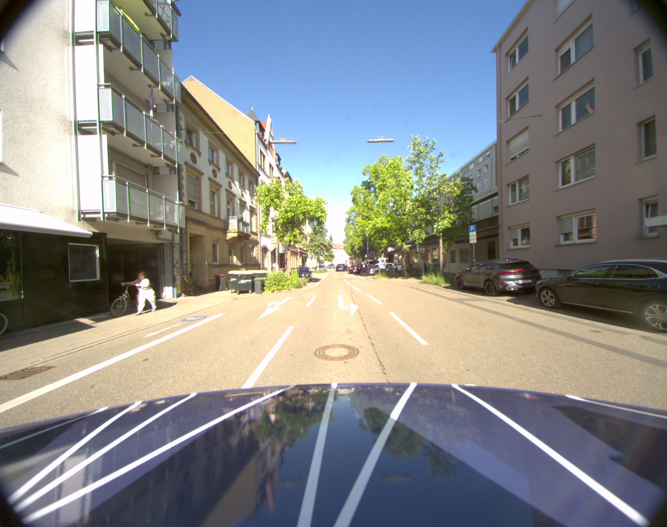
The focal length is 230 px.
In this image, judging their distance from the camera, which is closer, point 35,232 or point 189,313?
point 35,232

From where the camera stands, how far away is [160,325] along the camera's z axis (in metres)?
7.41

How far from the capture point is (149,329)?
22.7ft

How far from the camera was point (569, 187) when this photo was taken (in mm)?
11222

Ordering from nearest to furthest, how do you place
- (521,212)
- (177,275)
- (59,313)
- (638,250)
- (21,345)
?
(21,345) < (59,313) < (638,250) < (177,275) < (521,212)

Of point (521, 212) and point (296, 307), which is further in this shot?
point (521, 212)

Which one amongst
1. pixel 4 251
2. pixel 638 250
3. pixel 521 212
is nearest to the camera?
pixel 4 251

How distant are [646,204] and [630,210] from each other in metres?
0.39

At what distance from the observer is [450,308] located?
8.47 m

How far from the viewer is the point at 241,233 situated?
17.3 m

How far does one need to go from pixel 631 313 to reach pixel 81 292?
1493 cm

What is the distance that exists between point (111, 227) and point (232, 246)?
1002 centimetres

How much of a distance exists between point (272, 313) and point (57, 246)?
6.51 metres

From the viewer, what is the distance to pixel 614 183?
919 cm

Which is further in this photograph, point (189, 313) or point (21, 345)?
point (189, 313)

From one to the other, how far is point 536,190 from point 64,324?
20.8 meters

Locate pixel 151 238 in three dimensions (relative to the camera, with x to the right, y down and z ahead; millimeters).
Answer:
(-8103, -1233, 10351)

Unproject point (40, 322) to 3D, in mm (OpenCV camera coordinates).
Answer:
(-8069, 1546, 6425)

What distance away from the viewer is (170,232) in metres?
10.1

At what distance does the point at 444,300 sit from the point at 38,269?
533 inches

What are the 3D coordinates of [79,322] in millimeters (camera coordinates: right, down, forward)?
(-8102, 1777, 7420)

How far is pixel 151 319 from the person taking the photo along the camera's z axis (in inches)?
318

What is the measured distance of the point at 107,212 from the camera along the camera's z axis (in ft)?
23.5
